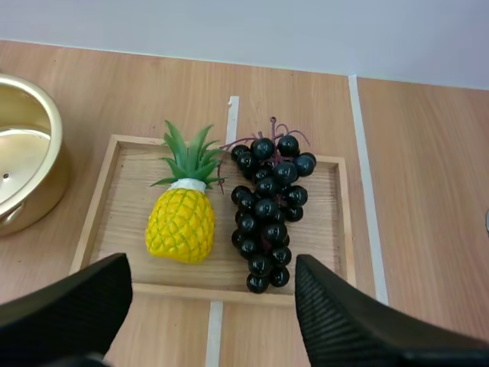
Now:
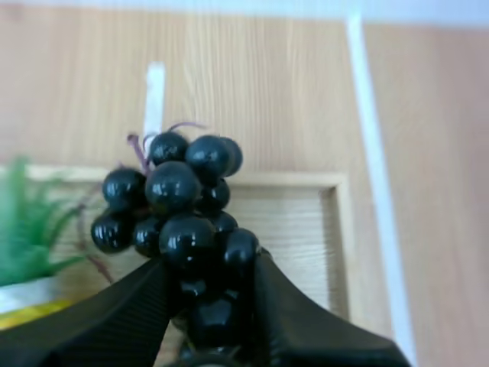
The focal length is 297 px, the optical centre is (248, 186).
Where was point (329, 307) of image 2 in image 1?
[332, 229]
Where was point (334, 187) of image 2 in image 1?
[337, 164]
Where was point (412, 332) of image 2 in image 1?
[381, 251]
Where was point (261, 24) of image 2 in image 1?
[296, 76]
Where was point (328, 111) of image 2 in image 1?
[335, 127]
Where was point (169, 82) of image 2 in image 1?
[241, 105]
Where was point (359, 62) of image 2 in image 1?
[354, 101]
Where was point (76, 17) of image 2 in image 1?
[188, 67]
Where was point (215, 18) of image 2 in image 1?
[268, 72]
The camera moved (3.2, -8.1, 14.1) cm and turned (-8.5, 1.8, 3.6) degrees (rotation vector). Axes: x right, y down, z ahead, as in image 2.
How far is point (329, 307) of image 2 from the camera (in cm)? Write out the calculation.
Match in image 1: (332, 229)
Lens distortion: small
Without the rotation = (332, 229) rotated by (8.5, -1.8, -3.6) degrees = (322, 180)
Shift in y = 180 - 307 = -127 px
Pixels from centre = 180 - 186 = -6 px
Depth = (focal length * move down - pixels from centre * move ahead) / shift = (297 * (-8.1) - (-6) * 14.1) / (-127) = (-2405.7 - (-84.6)) / (-127) = -2321.1 / (-127) = 18.3 cm
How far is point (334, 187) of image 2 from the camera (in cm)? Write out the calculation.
Match in image 1: (337, 164)
Lens distortion: small
Without the rotation = (337, 164) rotated by (8.5, -1.8, -3.6) degrees = (326, 114)
Shift in y = 114 - 187 = -73 px
Pixels from centre = 114 - 186 = -72 px
Depth = (focal length * move down - pixels from centre * move ahead) / shift = (297 * (-8.1) - (-72) * 14.1) / (-73) = (-2405.7 - (-1015.2)) / (-73) = -1390.5 / (-73) = 19.0 cm
